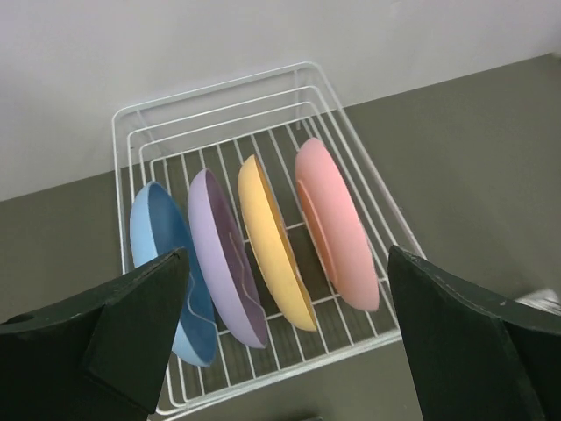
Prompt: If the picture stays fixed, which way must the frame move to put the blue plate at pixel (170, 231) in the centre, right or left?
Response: left

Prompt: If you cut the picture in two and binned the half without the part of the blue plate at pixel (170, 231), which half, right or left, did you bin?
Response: right

